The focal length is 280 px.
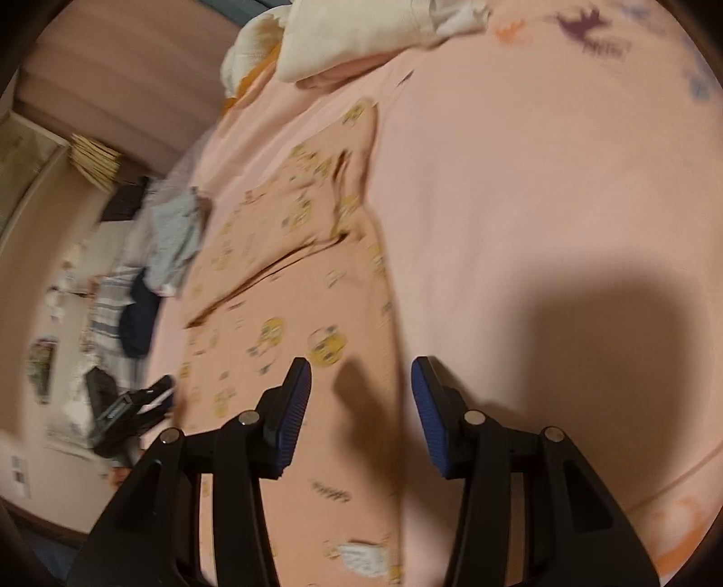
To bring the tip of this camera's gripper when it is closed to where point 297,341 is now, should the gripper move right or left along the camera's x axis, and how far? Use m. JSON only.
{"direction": "left", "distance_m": 0.044}

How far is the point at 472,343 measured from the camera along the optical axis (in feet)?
0.340

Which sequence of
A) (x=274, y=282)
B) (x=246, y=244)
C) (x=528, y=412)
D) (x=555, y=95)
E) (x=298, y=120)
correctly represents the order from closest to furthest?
(x=528, y=412) → (x=555, y=95) → (x=274, y=282) → (x=246, y=244) → (x=298, y=120)

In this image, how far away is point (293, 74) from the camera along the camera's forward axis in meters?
0.294

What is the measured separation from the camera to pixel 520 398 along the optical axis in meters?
0.084

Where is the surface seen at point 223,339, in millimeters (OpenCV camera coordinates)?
(-143, 44, 261)

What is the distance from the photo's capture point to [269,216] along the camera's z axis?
275mm

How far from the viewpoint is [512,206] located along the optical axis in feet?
0.355

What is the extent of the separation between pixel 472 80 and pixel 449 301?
0.171 metres

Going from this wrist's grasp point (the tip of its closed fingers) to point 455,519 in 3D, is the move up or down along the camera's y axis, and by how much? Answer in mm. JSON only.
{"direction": "down", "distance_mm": 51}

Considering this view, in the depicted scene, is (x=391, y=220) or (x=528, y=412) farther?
(x=391, y=220)

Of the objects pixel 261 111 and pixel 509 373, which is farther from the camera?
pixel 261 111

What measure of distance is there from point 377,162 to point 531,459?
7.76 inches

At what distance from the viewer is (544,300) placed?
89mm

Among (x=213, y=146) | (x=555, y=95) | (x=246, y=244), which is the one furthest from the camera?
(x=213, y=146)

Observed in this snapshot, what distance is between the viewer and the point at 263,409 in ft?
0.272

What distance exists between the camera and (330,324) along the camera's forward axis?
16.0 centimetres

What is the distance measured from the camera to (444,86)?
0.164 meters

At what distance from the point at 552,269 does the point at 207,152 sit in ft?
2.209

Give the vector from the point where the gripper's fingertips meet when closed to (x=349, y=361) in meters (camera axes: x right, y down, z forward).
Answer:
(-0.008, -0.003, 0.012)

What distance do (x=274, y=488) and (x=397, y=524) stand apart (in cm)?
9.7

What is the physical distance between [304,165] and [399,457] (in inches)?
10.42

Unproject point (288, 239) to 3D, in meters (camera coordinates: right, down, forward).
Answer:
(-0.061, -0.047, 0.222)

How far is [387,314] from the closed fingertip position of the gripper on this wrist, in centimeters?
3.1

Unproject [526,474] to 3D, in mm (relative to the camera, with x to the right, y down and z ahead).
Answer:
(51, 55, 62)

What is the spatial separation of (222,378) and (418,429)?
21.0 centimetres

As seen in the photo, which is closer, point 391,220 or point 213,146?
point 391,220
